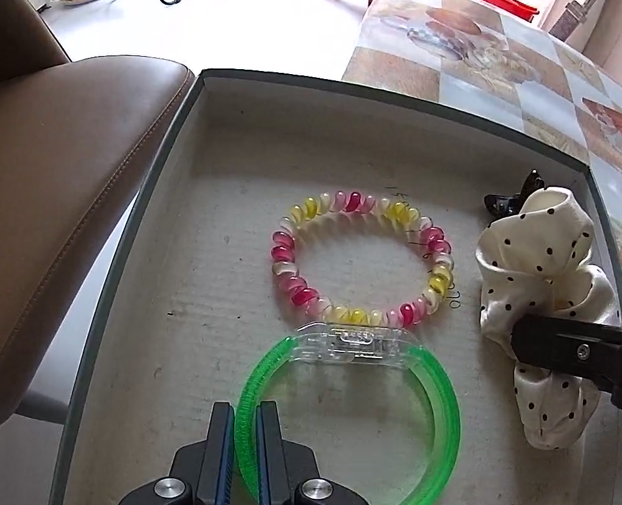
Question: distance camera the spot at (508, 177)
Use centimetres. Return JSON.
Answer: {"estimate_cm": 18.2}

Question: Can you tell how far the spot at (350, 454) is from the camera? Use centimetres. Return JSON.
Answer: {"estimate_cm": 11.8}

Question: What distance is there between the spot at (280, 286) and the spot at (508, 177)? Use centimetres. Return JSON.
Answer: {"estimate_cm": 13.4}

